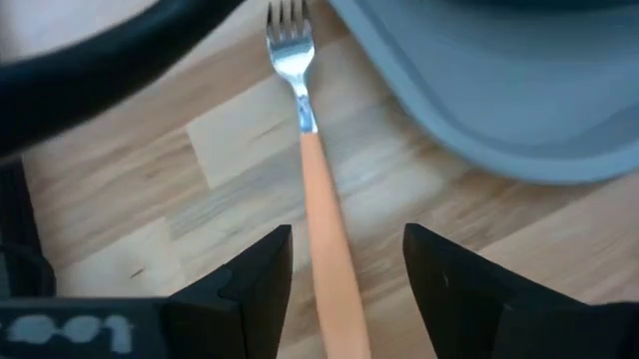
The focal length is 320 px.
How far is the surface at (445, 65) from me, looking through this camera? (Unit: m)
0.165 metres
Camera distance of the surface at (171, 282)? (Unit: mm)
166 millimetres
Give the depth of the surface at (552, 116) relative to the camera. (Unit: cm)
15.1 centimetres
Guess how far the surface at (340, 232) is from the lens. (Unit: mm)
148 millimetres
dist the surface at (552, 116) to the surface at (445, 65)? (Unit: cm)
5.6 centimetres
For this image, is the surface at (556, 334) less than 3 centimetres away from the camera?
no
